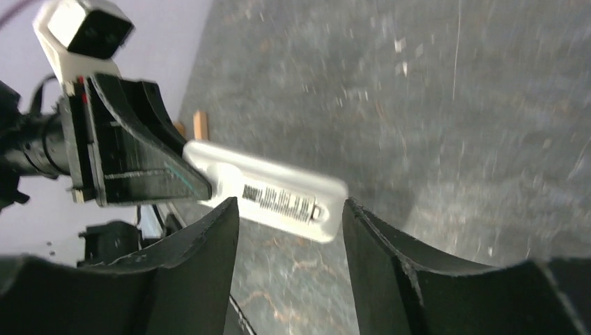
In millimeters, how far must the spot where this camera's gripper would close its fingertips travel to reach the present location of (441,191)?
136

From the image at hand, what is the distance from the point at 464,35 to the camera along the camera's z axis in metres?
0.229

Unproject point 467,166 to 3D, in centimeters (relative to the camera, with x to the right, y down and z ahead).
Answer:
(12.4, -0.2, 21.4)

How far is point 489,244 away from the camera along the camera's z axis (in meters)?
0.197

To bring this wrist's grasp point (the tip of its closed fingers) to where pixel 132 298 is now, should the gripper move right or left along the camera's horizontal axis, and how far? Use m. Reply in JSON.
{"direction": "left", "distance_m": 0.026}

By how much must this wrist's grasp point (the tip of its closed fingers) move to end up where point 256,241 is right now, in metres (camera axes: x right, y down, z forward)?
(-0.047, 0.077, 0.237)

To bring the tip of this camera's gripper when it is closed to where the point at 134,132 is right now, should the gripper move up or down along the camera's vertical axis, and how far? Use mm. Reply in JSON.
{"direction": "up", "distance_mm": 42}

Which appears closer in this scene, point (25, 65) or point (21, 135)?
point (21, 135)

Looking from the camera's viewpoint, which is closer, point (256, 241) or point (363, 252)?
point (363, 252)

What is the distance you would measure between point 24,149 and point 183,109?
1.382ft

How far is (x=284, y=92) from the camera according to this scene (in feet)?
1.279

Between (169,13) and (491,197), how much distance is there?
0.704 metres

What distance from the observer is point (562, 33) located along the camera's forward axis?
18.6 cm

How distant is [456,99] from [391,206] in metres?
0.098

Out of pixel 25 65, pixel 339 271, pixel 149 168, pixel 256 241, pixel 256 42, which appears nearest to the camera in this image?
pixel 149 168

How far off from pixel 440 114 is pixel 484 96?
3.1 cm

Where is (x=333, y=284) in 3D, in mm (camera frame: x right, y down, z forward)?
(38, 110, 286)

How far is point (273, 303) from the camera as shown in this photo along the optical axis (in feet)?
1.132

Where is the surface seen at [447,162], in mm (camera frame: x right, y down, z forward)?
(115, -4, 225)

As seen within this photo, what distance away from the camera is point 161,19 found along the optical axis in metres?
0.648

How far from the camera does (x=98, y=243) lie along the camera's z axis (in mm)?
429

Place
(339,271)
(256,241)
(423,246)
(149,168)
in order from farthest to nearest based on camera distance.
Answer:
1. (256,241)
2. (339,271)
3. (149,168)
4. (423,246)

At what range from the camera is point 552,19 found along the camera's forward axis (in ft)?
0.625

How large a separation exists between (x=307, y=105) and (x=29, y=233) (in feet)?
2.300

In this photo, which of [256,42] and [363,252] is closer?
[363,252]

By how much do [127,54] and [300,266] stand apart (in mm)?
591

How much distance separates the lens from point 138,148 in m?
0.226
